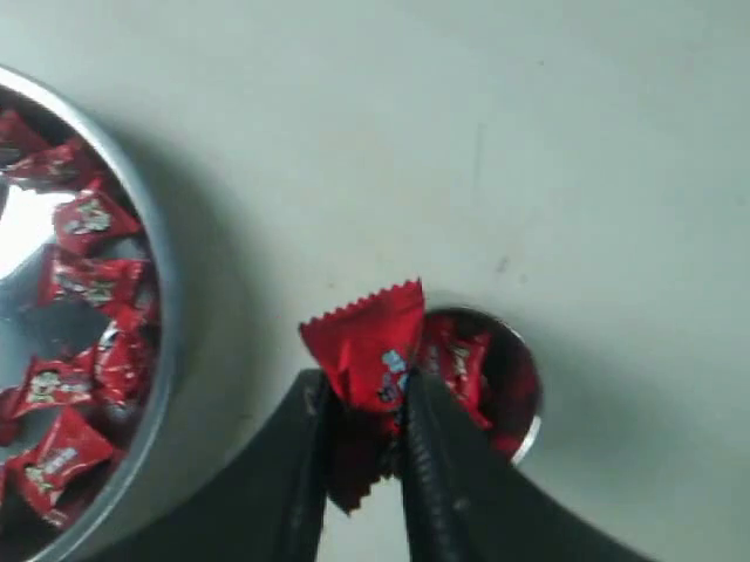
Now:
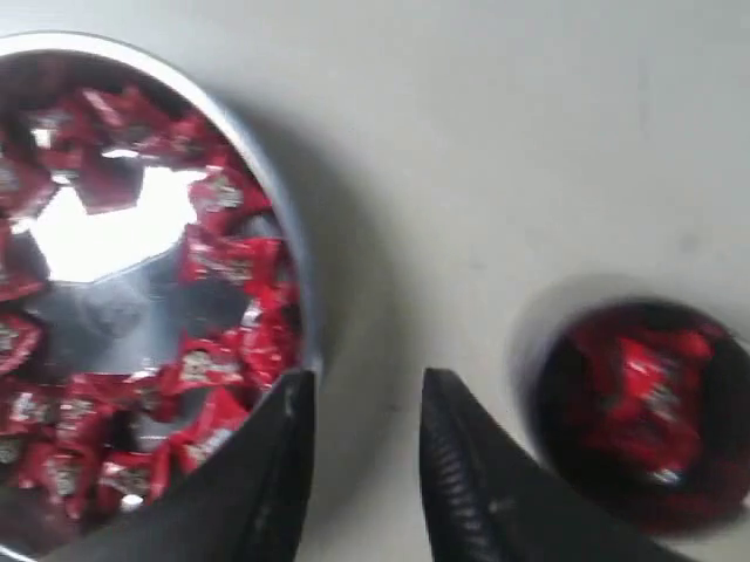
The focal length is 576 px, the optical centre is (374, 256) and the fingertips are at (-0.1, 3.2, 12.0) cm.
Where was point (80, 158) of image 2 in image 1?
out of view
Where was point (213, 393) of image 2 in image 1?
[61, 414]
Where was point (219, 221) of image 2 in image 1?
[84, 244]
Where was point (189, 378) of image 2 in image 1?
[35, 400]
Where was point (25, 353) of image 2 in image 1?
out of view
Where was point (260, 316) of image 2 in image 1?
[117, 336]
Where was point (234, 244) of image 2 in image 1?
[97, 265]
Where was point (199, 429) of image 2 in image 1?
[43, 450]
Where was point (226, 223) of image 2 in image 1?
[92, 245]
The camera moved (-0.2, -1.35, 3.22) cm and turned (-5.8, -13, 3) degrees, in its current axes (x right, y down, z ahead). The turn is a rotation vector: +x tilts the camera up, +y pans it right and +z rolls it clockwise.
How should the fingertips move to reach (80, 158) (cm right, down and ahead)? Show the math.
Same point in image 1: out of view, so can't triangulate
Depth ≈ 26.1 cm
Right of the camera = (x − centre x) × depth / focal length = (80 − 374) × 26.1 / 576 = -13.3 cm
Down from the camera = (y − centre y) × depth / focal length = (158 − 256) × 26.1 / 576 = -4.4 cm
From the fingertips = (right, down, depth) − fingertips = (-13.3, -4.4, 26.1) − (-0.1, 3.2, 12.0) = (-13.2, -7.6, 14.1) cm
If I closed now, would that point be between the fingertips? no
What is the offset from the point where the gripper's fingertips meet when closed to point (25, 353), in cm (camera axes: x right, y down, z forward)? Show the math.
Same point in image 1: out of view, so can't triangulate
Depth ≈ 27.8 cm
Right of the camera ≈ -16.6 cm
Down from the camera ≈ 4.6 cm
From the fingertips = (right, down, depth) − fingertips = (-16.6, 4.6, 27.8) − (-0.1, 3.2, 12.0) = (-16.5, 1.4, 15.8) cm
If I closed now, would that point be between the fingertips? no
